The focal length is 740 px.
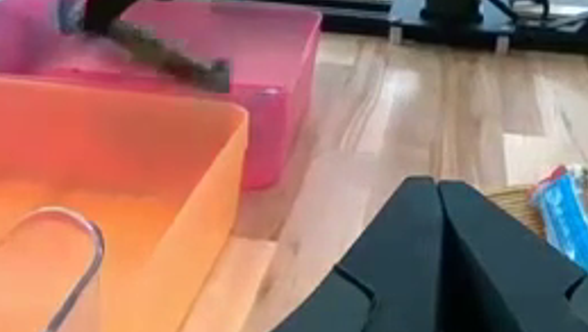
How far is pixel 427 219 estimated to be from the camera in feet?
0.285

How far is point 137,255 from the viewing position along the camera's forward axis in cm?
41.1

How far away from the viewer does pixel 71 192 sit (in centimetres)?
46.9

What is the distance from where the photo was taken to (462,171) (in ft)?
1.614

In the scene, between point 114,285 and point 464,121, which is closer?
point 114,285

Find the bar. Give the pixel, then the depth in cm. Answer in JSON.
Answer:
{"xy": [166, 57], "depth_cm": 48.4}

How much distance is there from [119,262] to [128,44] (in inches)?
5.94

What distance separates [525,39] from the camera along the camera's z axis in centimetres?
71.4

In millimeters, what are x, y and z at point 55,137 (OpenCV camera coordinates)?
(-141, -18, 461)

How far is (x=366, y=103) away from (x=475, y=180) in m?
0.141

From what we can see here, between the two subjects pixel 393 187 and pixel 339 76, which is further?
pixel 339 76

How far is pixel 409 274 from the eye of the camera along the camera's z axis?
7.4 centimetres

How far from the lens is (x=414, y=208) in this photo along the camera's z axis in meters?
0.091

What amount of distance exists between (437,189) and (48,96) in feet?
1.270

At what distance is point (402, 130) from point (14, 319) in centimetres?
33.8

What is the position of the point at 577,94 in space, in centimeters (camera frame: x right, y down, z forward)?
(25.1, -6.2, 62.1)

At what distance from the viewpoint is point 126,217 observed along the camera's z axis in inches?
17.55
